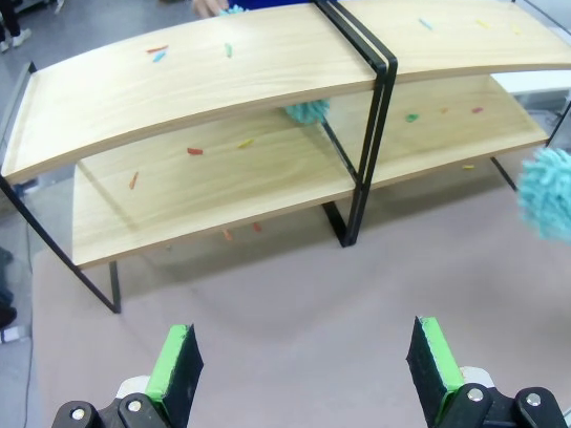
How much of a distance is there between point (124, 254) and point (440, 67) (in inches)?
17.68

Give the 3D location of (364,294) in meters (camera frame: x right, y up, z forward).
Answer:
(0.127, -0.129, 0.595)

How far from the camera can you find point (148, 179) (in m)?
0.532

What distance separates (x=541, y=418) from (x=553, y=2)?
222.7 centimetres

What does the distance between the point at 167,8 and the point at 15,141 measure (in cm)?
271.6

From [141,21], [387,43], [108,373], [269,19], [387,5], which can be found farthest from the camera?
[141,21]

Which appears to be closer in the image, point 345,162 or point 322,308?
point 345,162

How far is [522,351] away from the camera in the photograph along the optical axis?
524mm

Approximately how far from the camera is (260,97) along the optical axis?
35.0cm

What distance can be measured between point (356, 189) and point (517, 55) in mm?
299

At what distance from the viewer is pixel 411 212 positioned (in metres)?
0.681

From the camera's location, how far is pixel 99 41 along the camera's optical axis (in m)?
2.320

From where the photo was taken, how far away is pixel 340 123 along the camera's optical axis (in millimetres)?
590

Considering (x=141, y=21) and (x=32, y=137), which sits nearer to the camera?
(x=32, y=137)

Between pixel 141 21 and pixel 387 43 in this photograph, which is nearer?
pixel 387 43

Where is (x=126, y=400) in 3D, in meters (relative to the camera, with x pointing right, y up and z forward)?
(-0.043, -0.049, 0.087)

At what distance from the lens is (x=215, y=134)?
0.579m

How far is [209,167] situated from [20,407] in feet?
4.494

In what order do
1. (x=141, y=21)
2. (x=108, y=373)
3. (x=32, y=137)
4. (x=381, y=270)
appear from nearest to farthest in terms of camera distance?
(x=32, y=137) < (x=108, y=373) < (x=381, y=270) < (x=141, y=21)

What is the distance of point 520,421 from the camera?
3.07 inches

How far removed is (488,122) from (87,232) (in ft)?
2.199

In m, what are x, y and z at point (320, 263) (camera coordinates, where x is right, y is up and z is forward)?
(0.058, -0.083, 0.628)

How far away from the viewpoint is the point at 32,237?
1.535 meters
